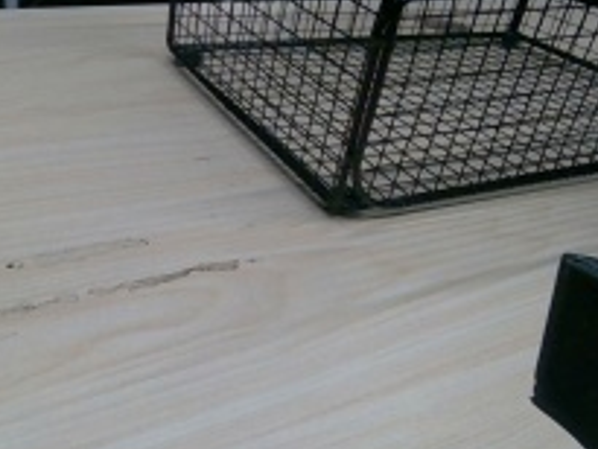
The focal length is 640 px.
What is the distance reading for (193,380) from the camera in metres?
0.198

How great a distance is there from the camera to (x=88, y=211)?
263mm

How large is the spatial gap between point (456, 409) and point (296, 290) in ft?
0.228

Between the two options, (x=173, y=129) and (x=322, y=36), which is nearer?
(x=173, y=129)

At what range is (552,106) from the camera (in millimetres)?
463

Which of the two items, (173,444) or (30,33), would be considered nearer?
(173,444)

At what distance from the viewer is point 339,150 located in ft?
1.156

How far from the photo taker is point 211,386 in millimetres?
197

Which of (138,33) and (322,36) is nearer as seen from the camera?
(138,33)

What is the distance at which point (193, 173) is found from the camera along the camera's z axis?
1.002 feet

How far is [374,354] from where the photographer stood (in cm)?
22.6

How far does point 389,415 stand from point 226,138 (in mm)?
187

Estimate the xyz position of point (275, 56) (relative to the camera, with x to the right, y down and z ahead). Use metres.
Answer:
(-0.018, -0.120, 0.458)

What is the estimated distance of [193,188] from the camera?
0.968 ft

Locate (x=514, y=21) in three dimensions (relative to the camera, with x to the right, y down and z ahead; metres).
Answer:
(0.178, -0.172, 0.581)

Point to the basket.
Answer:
[459, 56]

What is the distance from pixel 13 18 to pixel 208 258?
1.032ft

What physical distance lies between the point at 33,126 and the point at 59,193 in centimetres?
6.9
